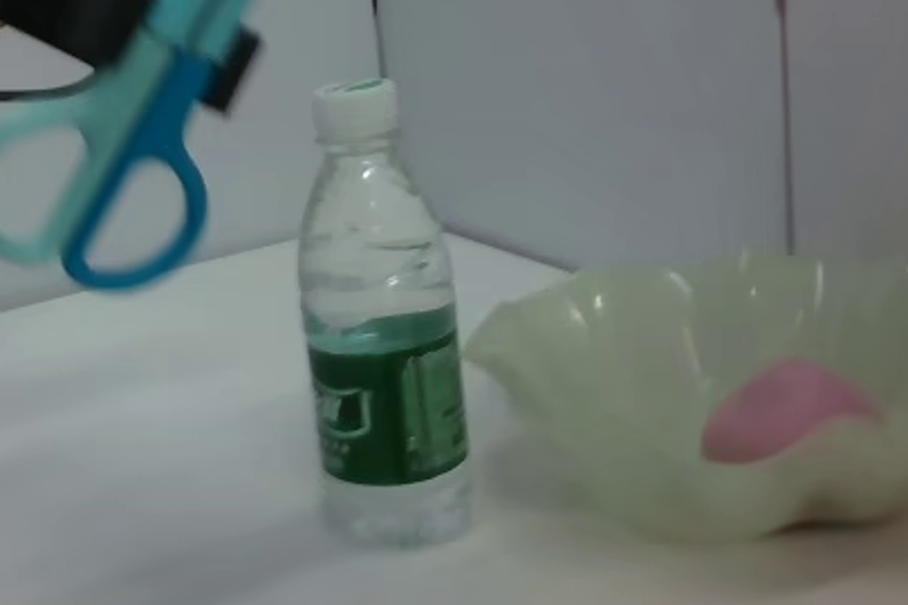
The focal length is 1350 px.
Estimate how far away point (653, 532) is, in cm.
51.6
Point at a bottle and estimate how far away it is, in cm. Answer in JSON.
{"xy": [377, 276], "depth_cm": 50.2}
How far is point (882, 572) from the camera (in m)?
0.470
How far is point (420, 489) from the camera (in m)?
0.519
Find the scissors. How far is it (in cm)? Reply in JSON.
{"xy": [133, 117], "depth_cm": 39.3}
